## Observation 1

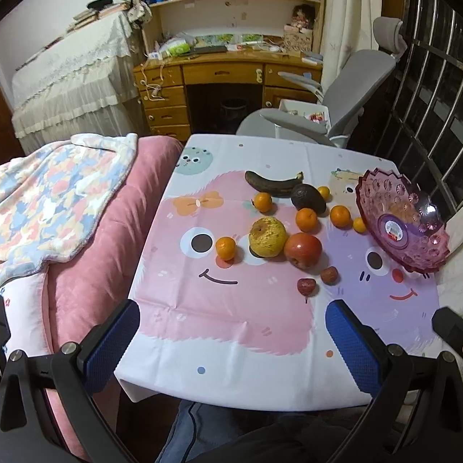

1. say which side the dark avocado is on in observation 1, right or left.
right
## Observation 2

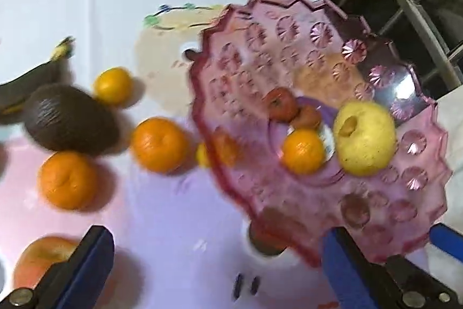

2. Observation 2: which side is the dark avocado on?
left
